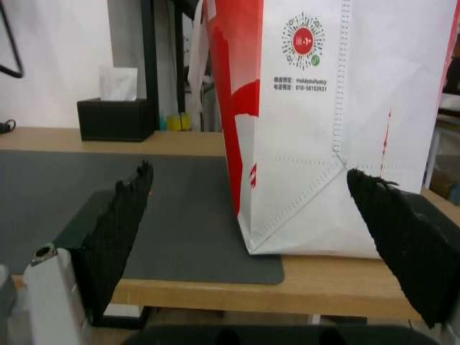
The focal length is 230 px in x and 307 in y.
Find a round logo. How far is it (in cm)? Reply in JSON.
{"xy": [303, 40], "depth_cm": 24.6}
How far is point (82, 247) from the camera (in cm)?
7.0
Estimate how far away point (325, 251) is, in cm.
29.2
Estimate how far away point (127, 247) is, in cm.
9.4
